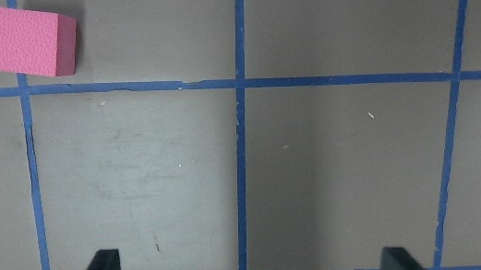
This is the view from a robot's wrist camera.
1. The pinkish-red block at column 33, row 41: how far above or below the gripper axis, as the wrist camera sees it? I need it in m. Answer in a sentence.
Go 0.088 m up.
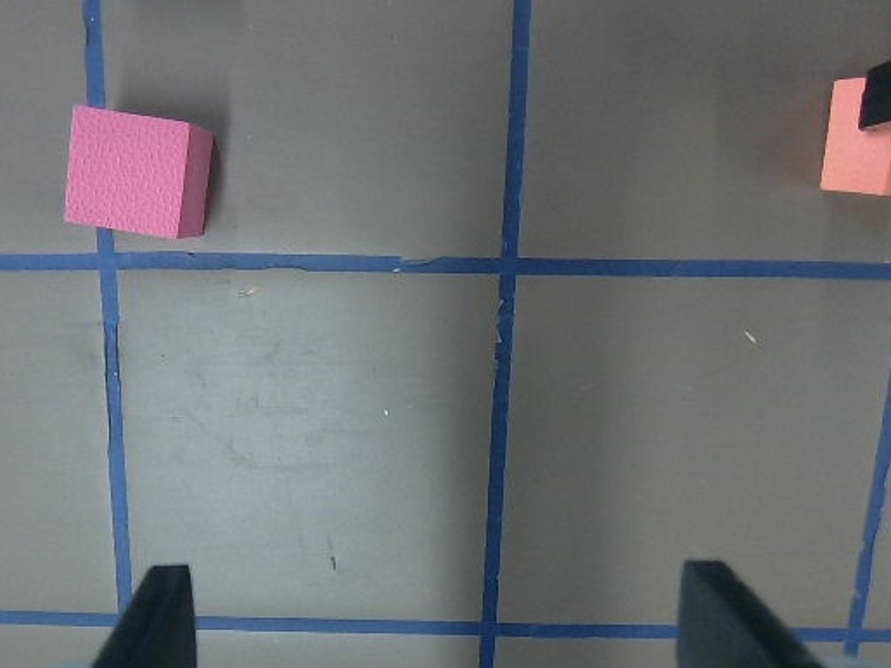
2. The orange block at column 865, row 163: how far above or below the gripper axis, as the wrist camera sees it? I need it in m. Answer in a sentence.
Go 0.094 m up.
